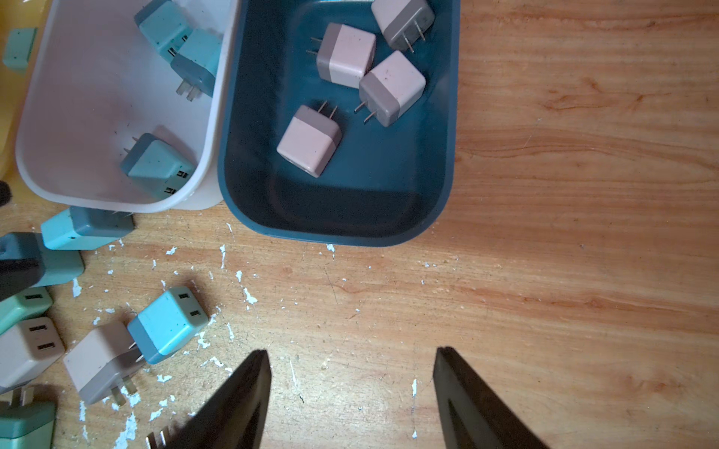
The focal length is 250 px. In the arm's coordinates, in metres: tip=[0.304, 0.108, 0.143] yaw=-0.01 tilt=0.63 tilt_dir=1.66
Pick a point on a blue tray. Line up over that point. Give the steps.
Blue tray: pixel (350, 202)
Where the gripper would land: (363, 305)
Gap right in the picture ≈ -0.012 m
Gap up in the picture ≈ 0.087 m
Picture right, in the arm's axes = (cos(yaw), sin(yaw)) = (cos(-0.01), sin(-0.01)) = (1.000, -0.010)
Picture up, in the arm's axes = (-sin(yaw), cos(yaw)) = (0.010, 1.000)
Move = gap right · picture right + gap up · picture up = -0.012 · (1.000, -0.010) + 0.087 · (0.010, 1.000) = (-0.011, 0.087) m
Goal = tip + move = (0.304, 0.108) + (-0.011, 0.087) = (0.293, 0.195) m
Length of the move = √((-0.011)² + 0.087²) = 0.088 m
Lined up before moving (within 0.02 m)? 0.088 ≥ 0.02, so no
